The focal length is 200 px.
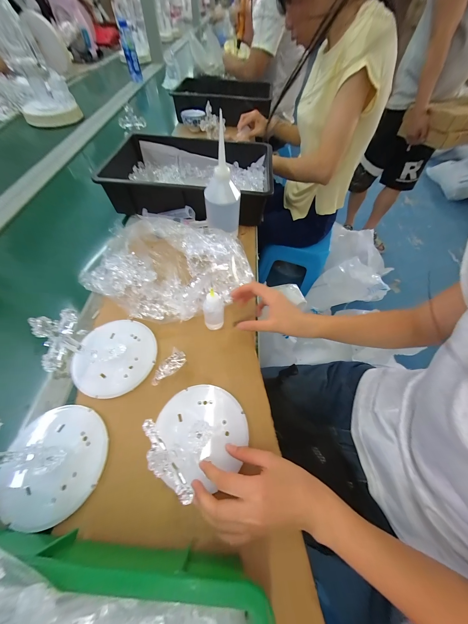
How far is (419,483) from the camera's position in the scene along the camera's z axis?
277 mm

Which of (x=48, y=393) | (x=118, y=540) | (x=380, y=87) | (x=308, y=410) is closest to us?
(x=118, y=540)

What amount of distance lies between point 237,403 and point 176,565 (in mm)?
165

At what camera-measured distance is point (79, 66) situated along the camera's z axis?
1.493 m

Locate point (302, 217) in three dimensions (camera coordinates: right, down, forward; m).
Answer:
(0.276, -0.380, 0.822)

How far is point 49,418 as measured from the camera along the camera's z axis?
0.945ft

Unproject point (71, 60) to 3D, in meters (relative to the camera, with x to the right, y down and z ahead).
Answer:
(-1.123, -1.746, 1.421)

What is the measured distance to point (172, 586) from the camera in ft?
0.538

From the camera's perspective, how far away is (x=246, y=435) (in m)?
0.289

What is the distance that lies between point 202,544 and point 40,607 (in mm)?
142

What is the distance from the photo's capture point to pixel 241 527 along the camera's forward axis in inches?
8.06

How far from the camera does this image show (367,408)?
37.6cm

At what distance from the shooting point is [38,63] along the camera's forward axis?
0.805 meters

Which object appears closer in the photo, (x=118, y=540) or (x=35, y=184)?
(x=118, y=540)

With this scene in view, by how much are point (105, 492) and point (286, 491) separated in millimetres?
219

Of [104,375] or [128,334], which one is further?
[128,334]

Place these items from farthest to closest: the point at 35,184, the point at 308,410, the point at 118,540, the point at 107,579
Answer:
the point at 35,184, the point at 308,410, the point at 118,540, the point at 107,579

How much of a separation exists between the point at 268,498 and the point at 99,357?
11.99 inches

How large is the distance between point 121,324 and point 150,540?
29.2cm

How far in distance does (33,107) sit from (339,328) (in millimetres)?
1479

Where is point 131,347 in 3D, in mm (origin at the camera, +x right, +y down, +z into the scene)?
(-173, 59, 346)

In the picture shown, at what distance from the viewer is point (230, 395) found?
31.7 cm

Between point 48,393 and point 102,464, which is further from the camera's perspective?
point 48,393
